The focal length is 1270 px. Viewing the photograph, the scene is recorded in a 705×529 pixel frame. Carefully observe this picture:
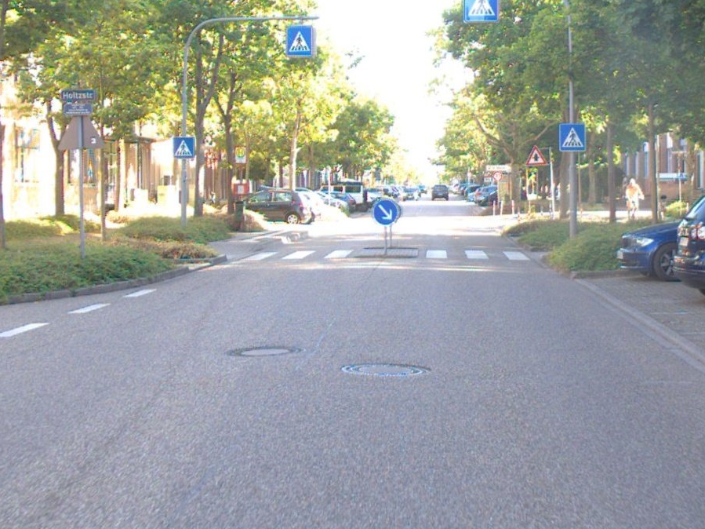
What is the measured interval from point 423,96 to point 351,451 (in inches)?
2610

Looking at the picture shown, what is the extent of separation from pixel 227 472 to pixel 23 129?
49748 millimetres

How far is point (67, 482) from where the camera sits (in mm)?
6931

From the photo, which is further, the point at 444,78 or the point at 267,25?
the point at 444,78

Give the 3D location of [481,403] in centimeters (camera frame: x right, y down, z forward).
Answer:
(94, 97, 926)

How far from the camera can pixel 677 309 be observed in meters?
16.0

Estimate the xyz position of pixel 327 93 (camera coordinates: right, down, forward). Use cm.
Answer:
(-124, -810, 6312)

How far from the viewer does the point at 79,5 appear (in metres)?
24.1

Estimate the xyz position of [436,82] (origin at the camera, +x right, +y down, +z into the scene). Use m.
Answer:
(4.79, -9.92, 71.73)

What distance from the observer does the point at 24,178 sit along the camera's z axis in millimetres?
54911

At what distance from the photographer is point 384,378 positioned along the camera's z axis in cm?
1028

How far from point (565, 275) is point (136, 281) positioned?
7837 mm

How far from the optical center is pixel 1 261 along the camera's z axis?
2128cm

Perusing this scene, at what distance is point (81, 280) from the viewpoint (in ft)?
71.3

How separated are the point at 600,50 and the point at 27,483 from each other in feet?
74.0

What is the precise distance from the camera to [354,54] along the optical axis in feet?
251

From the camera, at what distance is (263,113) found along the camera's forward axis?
6333 centimetres

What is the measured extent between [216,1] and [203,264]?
14.7 meters

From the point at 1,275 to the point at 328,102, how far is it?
4373cm
